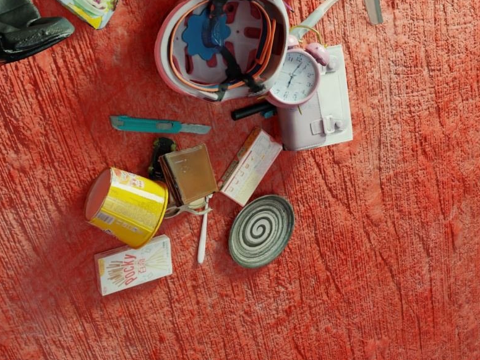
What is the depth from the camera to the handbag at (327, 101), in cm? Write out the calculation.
Opposite edges: (327, 47), (327, 146)
Real size across the line of sight ≈ 19.8 cm
Apparent size = 146 - 47 = 99 px
Focal length ≈ 570 px
Depth = focal length × real size / apparent size = 570 × 19.8 / 99 = 114.0 cm
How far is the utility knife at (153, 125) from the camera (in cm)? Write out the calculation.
Opposite edges: (110, 122), (209, 130)
Real size across the line of sight ≈ 18.9 cm
Apparent size = √((209 - 110)² + (130 - 122)²) = 99 px
Depth = focal length × real size / apparent size = 570 × 18.9 / 99 = 108.8 cm
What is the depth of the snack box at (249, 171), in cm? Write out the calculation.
Opposite edges: (270, 135), (228, 197)
Real size across the line of sight ≈ 15.7 cm
Apparent size = √((270 - 228)² + (197 - 135)²) = 75 px
Depth = focal length × real size / apparent size = 570 × 15.7 / 75 = 119.3 cm
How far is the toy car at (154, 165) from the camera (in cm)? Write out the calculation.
Opposite edges: (166, 137), (157, 180)
Real size across the line of sight ≈ 8.6 cm
Apparent size = √((166 - 157)² + (180 - 137)²) = 44 px
Depth = focal length × real size / apparent size = 570 × 8.6 / 44 = 111.4 cm
